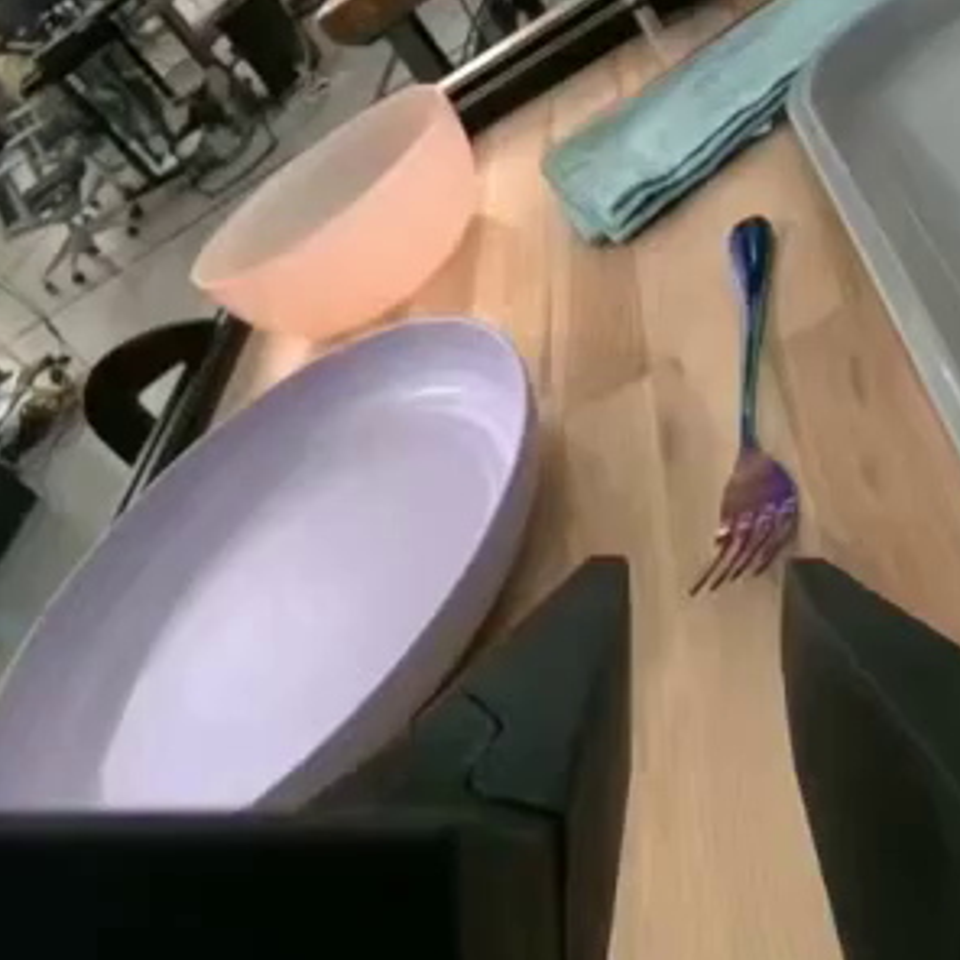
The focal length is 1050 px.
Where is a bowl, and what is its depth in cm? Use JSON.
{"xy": [338, 238], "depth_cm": 53.3}
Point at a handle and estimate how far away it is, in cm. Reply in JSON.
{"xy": [750, 238], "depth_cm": 40.7}
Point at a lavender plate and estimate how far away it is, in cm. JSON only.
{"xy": [267, 614], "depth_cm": 40.4}
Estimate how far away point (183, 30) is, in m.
4.40
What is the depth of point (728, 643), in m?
0.27
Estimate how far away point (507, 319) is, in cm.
48.1
